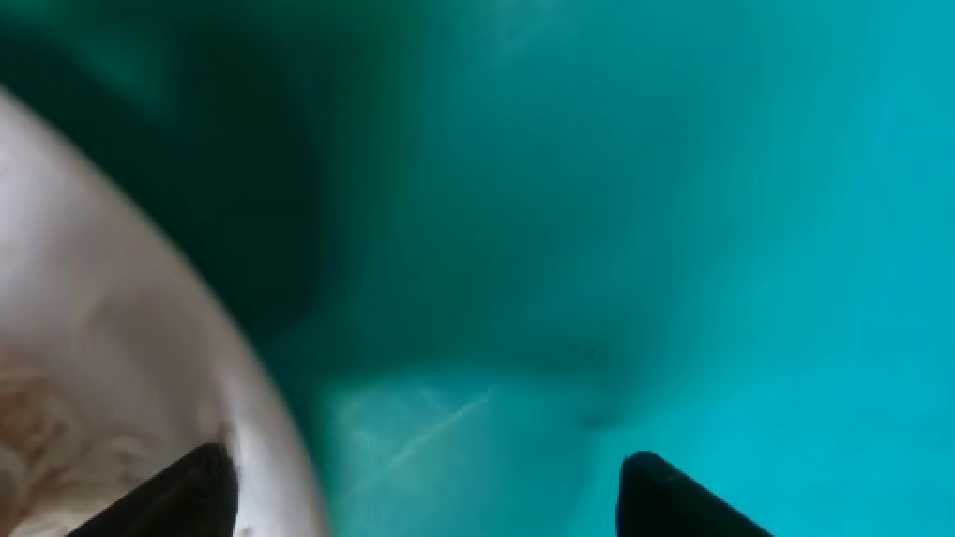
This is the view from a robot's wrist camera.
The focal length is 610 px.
- For alignment with the white bowl located at (49, 265), how much vertical motion in the tool frame does the gripper need? Measure in m.
- 0.036 metres up
- Left/right offset of the white bowl located at (49, 265) with respect to the end effector? Measure in m.
- 0.050 metres left
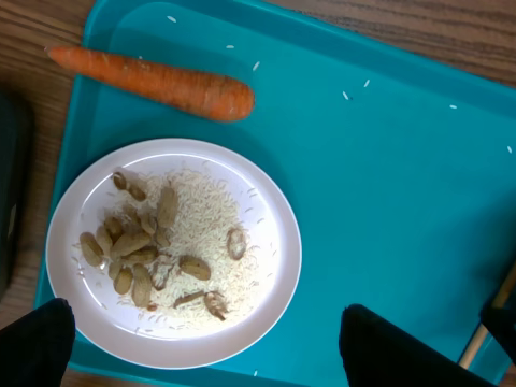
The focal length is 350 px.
- For alignment with the orange carrot located at (215, 97), how much vertical motion in the tool frame does the gripper need? Measure in m.
- 0.031 metres up
- Left/right offset of the orange carrot located at (215, 97) with respect to the end effector? Measure in m.
- 0.005 metres right
